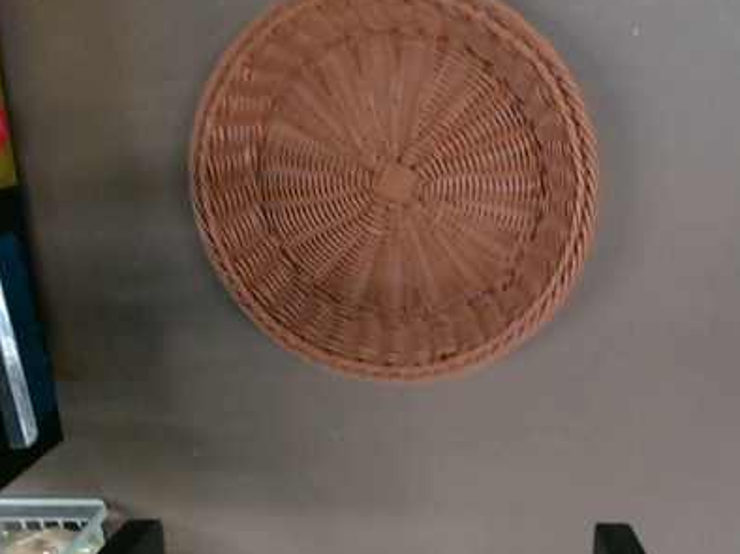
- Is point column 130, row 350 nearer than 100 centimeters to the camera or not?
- Yes
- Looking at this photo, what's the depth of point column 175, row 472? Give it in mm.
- 694 millimeters
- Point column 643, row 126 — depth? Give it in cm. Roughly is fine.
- 52 centimeters
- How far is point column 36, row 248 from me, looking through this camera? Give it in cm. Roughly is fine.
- 65 centimeters
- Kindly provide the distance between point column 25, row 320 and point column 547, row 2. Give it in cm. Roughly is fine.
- 46 centimeters
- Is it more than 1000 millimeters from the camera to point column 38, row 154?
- No
